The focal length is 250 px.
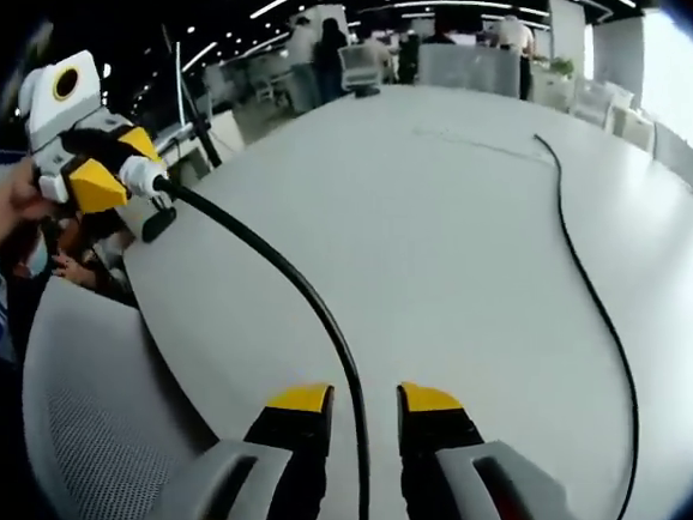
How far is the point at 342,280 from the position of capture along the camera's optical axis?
25.2 cm

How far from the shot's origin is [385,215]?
0.31 metres

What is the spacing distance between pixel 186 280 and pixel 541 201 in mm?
510

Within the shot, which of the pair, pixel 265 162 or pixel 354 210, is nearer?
pixel 354 210

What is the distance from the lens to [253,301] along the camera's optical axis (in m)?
0.26

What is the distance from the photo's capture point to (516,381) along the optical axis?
14.7 centimetres

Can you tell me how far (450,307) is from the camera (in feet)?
0.68

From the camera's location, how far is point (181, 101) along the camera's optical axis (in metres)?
0.43

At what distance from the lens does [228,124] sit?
1626 millimetres

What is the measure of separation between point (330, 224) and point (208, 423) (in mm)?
264

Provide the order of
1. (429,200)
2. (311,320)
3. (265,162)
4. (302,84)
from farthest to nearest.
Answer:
1. (302,84)
2. (265,162)
3. (429,200)
4. (311,320)

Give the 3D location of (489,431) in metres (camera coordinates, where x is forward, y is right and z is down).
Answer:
(0.129, 0.101, 0.123)

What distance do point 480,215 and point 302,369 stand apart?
26.1cm

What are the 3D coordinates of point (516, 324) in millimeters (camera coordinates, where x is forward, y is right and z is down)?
(179, 146, 55)

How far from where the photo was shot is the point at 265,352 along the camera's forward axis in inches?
8.34

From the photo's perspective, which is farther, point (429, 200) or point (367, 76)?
point (367, 76)

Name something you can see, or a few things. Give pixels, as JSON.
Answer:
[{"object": "cable", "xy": [284, 272]}]

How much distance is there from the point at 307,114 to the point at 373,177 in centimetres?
57.2
